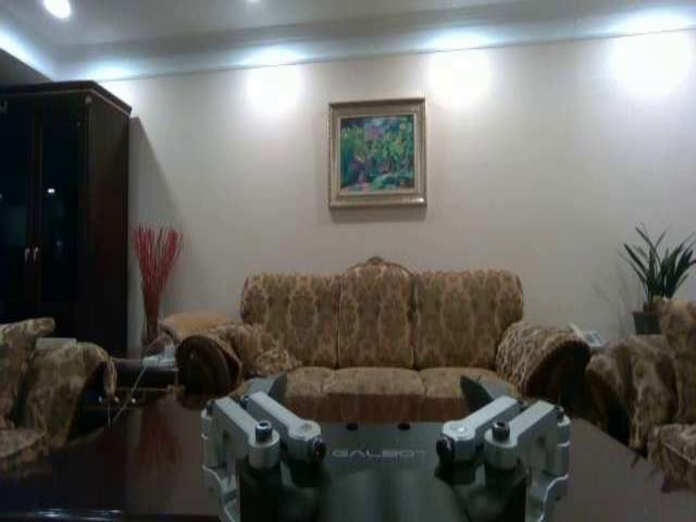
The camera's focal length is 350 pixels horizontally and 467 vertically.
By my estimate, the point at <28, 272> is 2.77 m from the camera.
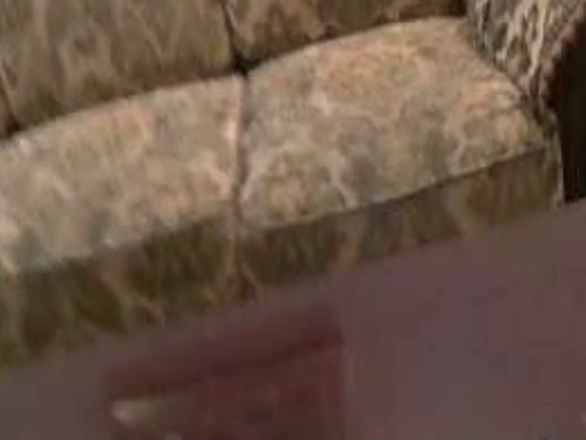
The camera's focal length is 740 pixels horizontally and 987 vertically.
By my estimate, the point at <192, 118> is 1.51 m from the camera.
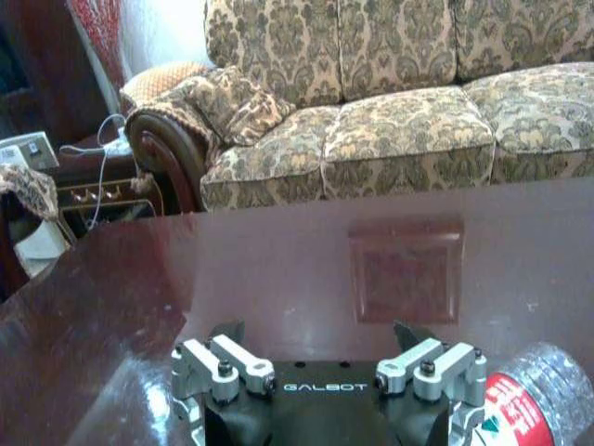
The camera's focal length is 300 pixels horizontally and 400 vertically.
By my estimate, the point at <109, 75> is 2.07 m from the camera.
